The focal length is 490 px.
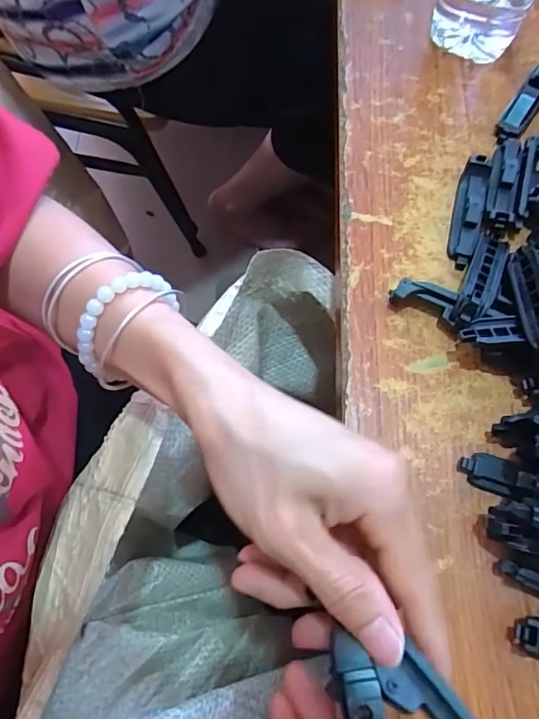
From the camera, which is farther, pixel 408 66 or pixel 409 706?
pixel 408 66

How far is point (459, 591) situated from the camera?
24.4 cm

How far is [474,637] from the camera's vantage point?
0.237 meters

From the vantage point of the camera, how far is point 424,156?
33.2 cm

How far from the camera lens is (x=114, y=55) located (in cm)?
52.9

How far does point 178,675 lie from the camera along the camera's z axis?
0.342 metres

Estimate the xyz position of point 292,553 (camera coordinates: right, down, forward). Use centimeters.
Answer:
(0.8, 6.5, 16.4)

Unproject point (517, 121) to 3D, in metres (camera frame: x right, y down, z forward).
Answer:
(0.169, -0.161, 0.327)

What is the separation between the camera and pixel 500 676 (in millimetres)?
232

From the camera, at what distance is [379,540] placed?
0.554 feet

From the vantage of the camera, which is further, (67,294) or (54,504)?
(54,504)

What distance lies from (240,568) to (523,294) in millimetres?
207

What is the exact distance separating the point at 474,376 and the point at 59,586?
0.851ft

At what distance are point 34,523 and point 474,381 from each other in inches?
9.85

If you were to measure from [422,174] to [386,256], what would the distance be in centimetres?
6.9

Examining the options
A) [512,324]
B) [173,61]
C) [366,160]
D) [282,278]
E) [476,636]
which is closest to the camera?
[476,636]

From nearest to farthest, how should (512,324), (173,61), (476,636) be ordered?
(476,636), (512,324), (173,61)

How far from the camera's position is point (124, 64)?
1.777 ft

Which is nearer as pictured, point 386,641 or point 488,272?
point 386,641

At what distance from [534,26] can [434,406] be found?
312mm

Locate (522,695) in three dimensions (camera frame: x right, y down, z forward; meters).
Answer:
(0.119, 0.158, 0.230)

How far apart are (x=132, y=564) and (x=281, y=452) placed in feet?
0.803

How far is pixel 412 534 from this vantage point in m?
0.166
